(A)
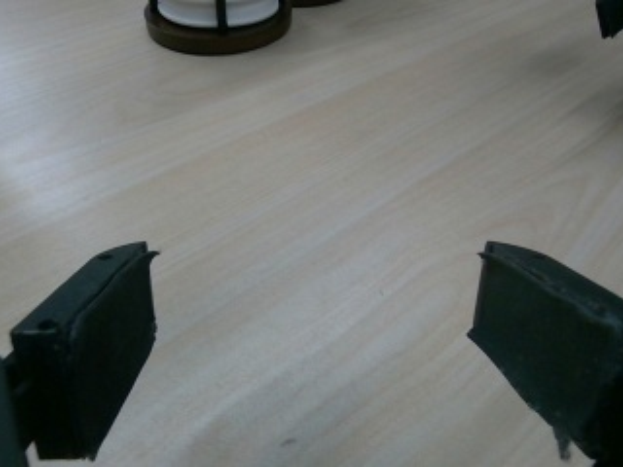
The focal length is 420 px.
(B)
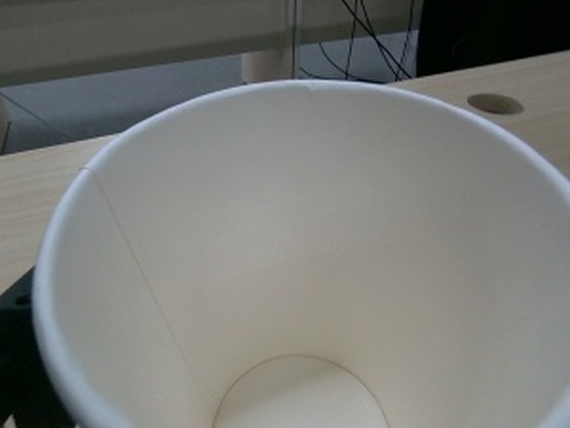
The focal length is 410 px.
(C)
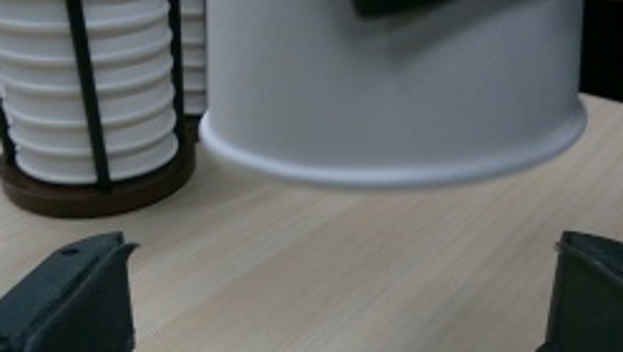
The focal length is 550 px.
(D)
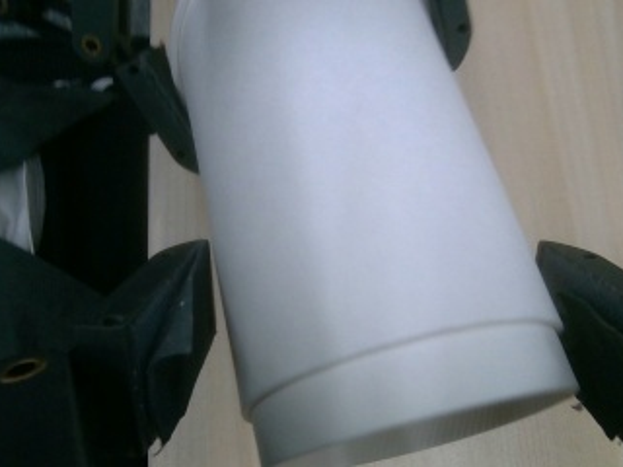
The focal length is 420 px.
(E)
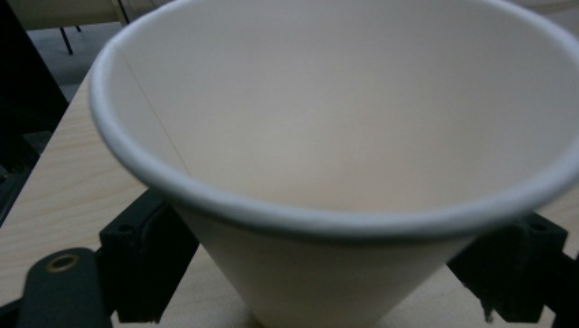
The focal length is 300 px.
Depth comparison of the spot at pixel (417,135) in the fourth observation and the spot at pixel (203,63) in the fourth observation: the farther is the spot at pixel (203,63) in the fourth observation.
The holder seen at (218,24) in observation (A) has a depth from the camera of 10 in.
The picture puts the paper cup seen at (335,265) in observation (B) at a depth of 5 in.
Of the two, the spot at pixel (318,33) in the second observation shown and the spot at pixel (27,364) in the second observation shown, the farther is the spot at pixel (318,33) in the second observation shown.
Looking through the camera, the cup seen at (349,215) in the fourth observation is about 3 in away.
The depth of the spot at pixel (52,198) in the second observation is 11 in.
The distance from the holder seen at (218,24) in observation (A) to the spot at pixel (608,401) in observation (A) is 11 in.
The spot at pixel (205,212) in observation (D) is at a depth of 7 in.
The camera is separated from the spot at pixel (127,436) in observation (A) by 5 in.
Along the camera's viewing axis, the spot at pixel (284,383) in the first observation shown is 5 in out.
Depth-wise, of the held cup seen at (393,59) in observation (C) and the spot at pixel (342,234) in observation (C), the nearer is the held cup seen at (393,59) in observation (C).
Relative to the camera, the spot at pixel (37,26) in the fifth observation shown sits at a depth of 52 in.
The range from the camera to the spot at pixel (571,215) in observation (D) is 8 in.
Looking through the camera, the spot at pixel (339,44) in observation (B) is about 66 in away.
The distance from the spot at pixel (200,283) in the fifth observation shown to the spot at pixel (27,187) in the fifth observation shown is 5 in.
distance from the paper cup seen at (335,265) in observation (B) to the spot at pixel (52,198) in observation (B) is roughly 9 in
